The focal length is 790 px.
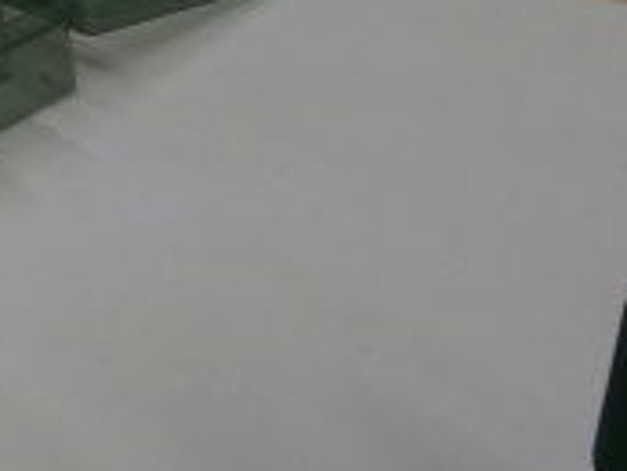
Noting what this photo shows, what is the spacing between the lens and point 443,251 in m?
0.25

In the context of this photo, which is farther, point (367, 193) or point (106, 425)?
point (367, 193)

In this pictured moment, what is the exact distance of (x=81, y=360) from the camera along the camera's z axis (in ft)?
0.67

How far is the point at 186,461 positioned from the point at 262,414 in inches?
0.92

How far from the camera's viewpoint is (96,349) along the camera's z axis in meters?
0.21

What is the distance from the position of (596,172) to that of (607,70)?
0.231ft

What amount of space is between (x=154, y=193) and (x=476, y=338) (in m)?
0.11

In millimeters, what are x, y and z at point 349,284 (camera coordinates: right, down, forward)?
(9, 14, 235)

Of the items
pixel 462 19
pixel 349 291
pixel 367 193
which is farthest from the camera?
pixel 462 19

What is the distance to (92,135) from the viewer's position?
11.35 inches

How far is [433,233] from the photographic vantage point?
0.831ft

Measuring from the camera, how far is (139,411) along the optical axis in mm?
195

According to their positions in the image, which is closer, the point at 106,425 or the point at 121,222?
the point at 106,425

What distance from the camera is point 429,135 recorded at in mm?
295

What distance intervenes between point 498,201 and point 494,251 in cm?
2.5

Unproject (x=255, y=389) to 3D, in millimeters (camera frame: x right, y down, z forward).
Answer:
(-15, 39, 203)

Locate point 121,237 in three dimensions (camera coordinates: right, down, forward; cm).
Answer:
(-6.1, 0.1, 24.5)

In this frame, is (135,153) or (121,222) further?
(135,153)

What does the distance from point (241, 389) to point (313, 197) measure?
8.3 centimetres

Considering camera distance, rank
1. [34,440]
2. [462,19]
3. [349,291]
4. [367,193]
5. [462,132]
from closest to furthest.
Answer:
[34,440]
[349,291]
[367,193]
[462,132]
[462,19]

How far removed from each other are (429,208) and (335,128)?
5.3cm

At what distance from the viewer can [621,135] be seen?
0.30 meters

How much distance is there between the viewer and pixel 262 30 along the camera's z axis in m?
0.35
